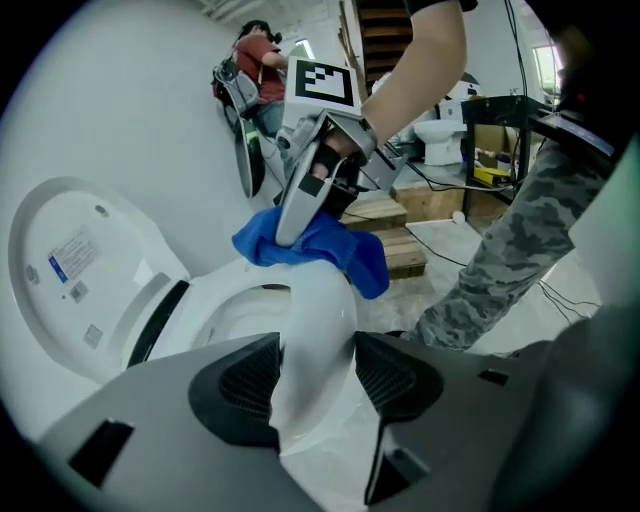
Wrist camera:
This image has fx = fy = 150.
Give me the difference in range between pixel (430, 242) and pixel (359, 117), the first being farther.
Pixel (430, 242) is 76.7 cm farther back.
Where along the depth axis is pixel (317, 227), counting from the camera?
It's roughly 15.2 cm from the lens.
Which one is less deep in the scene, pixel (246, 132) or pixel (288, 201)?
Pixel (288, 201), by the look of it.
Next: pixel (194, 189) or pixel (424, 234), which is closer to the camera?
I'd say pixel (194, 189).
